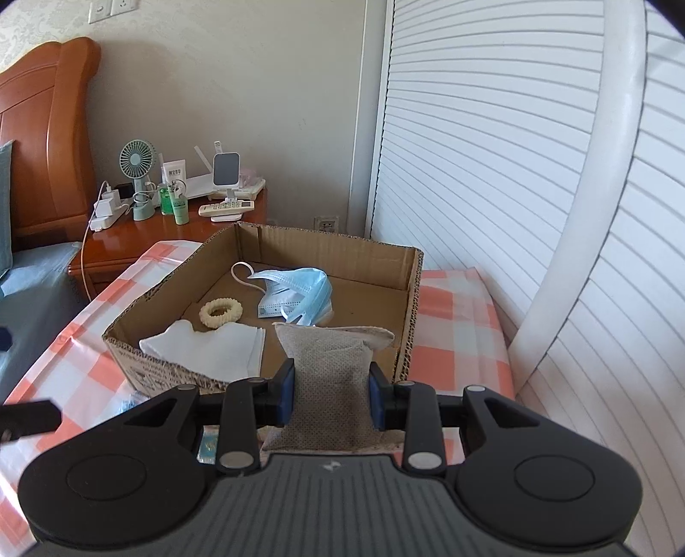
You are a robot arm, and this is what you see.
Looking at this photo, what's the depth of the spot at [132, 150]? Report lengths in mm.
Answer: 637
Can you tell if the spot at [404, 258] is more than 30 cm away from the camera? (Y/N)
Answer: Y
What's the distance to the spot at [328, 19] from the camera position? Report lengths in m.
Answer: 0.663
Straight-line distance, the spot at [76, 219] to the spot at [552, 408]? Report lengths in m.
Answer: 1.067
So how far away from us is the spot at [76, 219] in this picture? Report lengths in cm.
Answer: 64.6
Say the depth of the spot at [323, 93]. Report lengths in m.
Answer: 0.809
